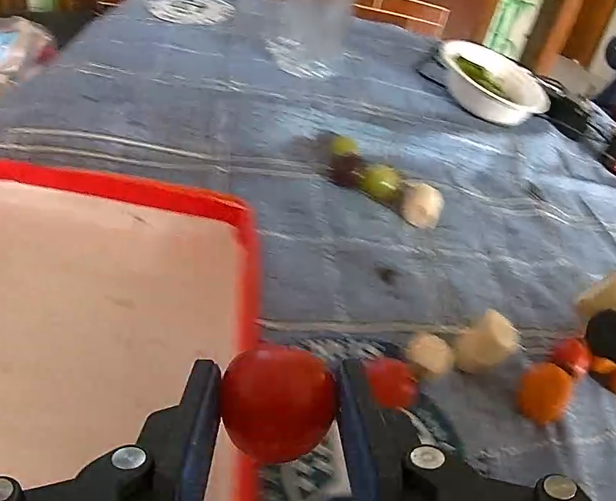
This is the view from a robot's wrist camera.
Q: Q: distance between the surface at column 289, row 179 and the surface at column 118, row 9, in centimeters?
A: Approx. 41.7 cm
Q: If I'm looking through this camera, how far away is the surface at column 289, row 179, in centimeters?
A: Approx. 34.5 cm
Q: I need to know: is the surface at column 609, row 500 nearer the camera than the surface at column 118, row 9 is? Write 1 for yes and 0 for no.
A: 1
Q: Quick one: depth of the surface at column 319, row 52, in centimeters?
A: Approx. 47.0 cm
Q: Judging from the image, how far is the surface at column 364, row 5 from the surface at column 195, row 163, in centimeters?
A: Approx. 97.1 cm
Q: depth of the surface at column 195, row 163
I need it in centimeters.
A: Approx. 33.1 cm
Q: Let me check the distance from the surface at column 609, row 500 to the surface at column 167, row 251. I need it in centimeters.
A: Approx. 32.7 cm
